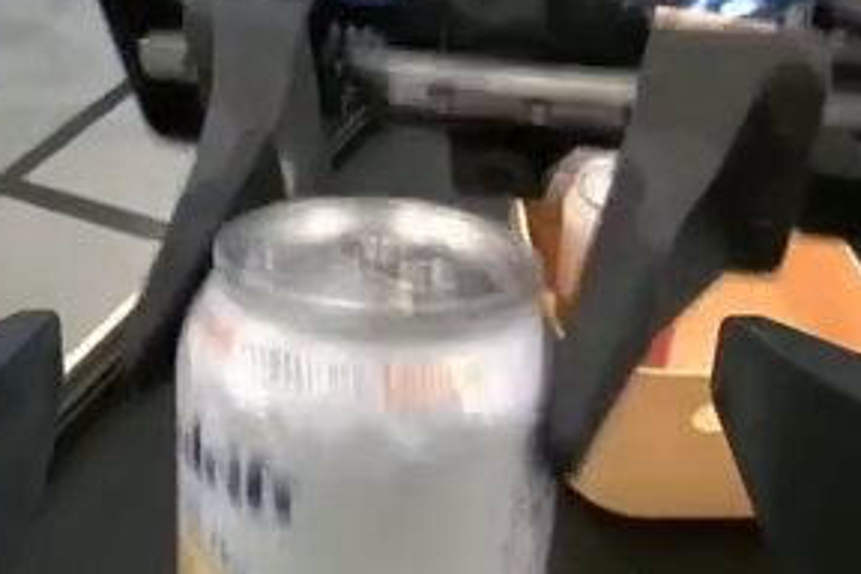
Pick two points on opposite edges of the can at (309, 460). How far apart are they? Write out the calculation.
Actual size ≈ 5.1 cm
Edges: (180, 460), (539, 460)
Apparent size = 539 − 180 = 359 px
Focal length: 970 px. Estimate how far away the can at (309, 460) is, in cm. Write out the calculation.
Depth = focal length × actual size ÷ apparent size = 970 × 5.1 ÷ 359 = 13.8 cm
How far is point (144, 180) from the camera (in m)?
2.29
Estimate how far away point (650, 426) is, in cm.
41.4
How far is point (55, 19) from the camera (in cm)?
313.9
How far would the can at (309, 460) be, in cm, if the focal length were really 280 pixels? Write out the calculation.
Depth = focal length × actual size ÷ apparent size = 280 × 5.1 ÷ 359 = 4.0 cm
